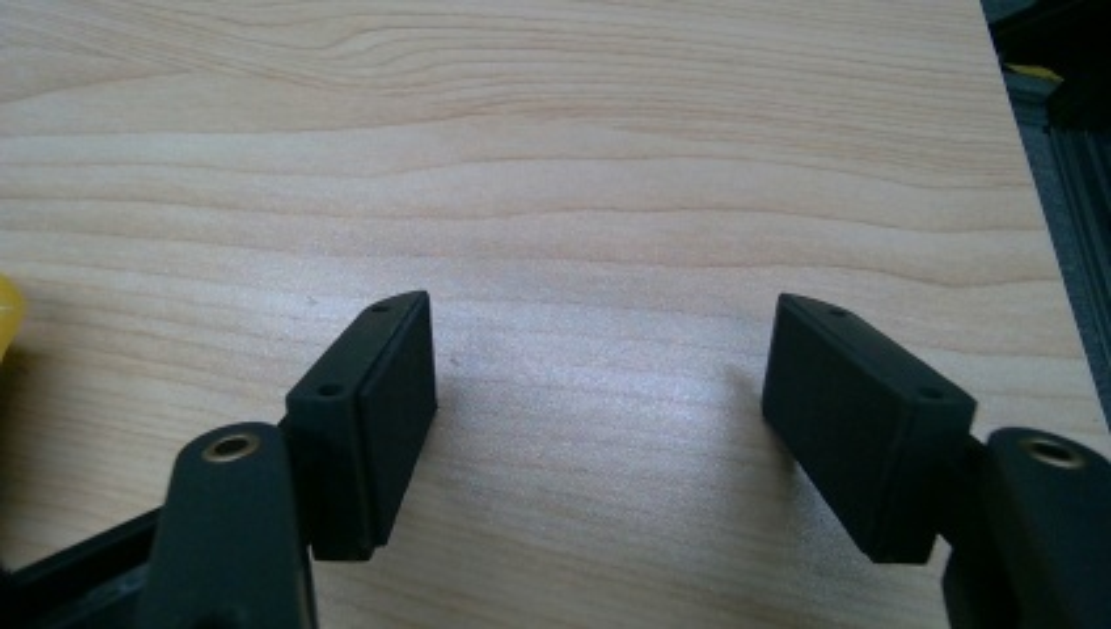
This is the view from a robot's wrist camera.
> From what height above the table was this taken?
approximately 104 mm
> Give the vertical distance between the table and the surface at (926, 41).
approximately 0 mm
